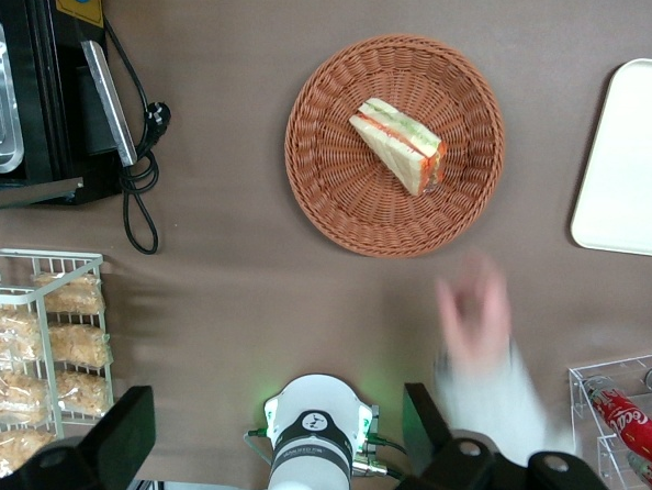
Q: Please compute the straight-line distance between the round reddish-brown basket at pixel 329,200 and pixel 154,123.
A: 27.6 cm
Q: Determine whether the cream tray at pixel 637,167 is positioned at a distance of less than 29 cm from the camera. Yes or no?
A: No
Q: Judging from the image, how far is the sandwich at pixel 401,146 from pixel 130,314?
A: 53.0 cm
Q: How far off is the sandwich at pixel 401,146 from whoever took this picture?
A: 52.3 cm
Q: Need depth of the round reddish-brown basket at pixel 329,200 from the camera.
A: 63.1 cm
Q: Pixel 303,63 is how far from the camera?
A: 60.1 cm
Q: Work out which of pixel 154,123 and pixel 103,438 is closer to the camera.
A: Pixel 103,438
